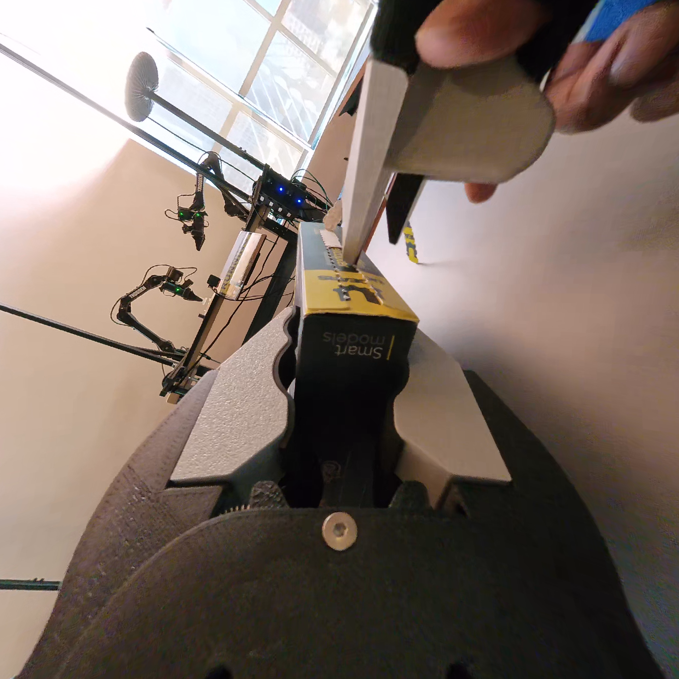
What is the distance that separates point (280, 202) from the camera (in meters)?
1.22

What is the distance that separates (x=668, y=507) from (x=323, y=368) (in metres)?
0.11

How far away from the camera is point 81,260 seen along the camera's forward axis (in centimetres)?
201.5

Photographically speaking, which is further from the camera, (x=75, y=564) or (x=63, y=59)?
(x=63, y=59)

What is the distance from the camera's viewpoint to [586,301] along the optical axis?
12.3cm

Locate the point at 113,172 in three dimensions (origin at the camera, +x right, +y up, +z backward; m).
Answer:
(-1.616, 1.193, -2.039)

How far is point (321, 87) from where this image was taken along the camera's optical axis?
2.62 meters

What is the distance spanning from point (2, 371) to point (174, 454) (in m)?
2.89

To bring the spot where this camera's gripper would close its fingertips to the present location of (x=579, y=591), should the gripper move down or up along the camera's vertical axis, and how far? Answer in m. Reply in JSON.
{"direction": "down", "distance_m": 0.057}

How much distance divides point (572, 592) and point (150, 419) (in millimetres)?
2764

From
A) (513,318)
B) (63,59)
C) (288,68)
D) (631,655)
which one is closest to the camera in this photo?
(631,655)

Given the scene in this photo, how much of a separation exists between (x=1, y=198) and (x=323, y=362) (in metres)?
2.94

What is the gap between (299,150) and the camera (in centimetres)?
258.3

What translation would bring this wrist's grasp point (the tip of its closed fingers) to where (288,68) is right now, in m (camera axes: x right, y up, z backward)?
(-0.453, 2.368, -2.353)

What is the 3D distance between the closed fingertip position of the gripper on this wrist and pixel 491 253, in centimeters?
10.9

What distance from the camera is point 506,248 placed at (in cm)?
17.3

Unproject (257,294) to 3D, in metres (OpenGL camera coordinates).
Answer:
(-0.694, 0.380, -2.403)

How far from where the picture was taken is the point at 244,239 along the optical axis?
1.31 metres

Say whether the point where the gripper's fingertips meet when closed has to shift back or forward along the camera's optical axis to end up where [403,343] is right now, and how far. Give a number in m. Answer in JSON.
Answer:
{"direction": "back", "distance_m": 0.066}

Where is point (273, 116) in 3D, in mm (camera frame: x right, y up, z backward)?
(-576, 1954, -2500)

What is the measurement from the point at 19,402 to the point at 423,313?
2.89 meters

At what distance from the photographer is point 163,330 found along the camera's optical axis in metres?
2.23

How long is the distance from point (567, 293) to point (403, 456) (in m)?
0.12

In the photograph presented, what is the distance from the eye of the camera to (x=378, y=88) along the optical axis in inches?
3.41

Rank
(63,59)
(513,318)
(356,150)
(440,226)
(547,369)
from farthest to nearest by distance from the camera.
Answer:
1. (63,59)
2. (440,226)
3. (513,318)
4. (547,369)
5. (356,150)

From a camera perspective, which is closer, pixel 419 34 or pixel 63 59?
pixel 419 34
